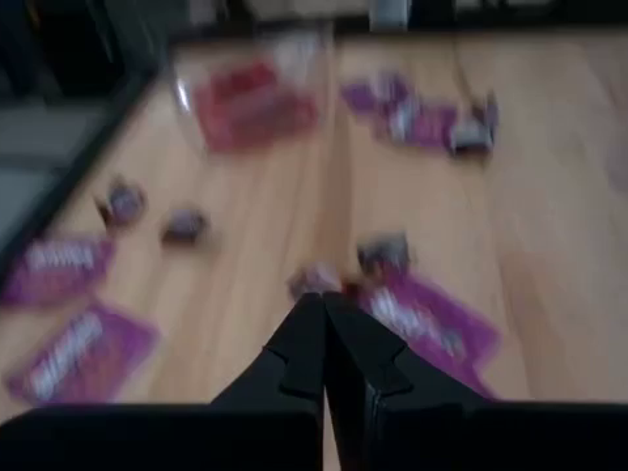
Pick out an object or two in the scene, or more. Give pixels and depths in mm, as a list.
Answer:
- purple packet [431, 321]: 277 mm

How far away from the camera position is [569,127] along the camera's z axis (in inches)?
16.95

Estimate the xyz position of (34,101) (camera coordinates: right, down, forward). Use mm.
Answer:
(-1614, -777, 2301)

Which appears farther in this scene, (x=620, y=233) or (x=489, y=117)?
(x=489, y=117)

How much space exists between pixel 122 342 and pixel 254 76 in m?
0.333

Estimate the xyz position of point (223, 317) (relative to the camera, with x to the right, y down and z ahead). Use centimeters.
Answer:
(-6.6, 5.9, 30.1)

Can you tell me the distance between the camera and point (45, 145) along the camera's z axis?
1969 millimetres

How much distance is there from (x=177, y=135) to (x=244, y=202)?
14.8 centimetres

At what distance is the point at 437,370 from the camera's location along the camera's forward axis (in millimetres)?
67

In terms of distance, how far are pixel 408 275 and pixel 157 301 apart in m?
0.186

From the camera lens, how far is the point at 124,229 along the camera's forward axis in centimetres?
36.8

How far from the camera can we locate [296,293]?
297 mm

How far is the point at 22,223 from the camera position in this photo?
0.355 m

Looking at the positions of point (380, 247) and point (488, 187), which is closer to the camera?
point (380, 247)

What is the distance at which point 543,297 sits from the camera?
0.301 meters

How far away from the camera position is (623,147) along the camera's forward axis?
0.405 metres

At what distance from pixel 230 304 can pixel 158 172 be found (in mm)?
191

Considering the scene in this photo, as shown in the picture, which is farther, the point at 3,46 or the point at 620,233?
the point at 3,46
